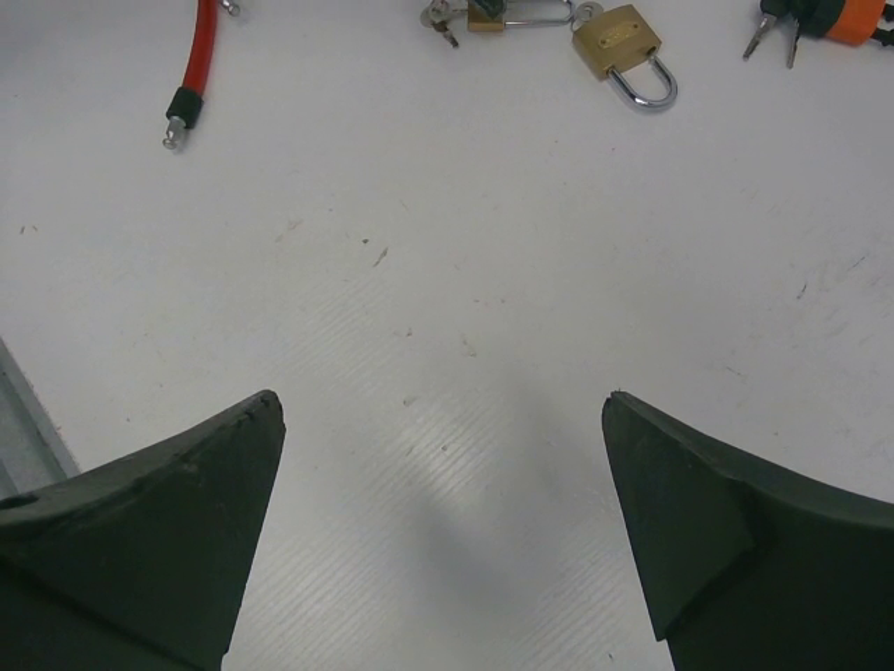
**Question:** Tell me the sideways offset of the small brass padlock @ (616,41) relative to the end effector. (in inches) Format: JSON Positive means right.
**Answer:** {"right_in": 4.6}

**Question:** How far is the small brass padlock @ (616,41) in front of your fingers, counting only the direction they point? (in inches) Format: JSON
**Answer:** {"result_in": 12.3}

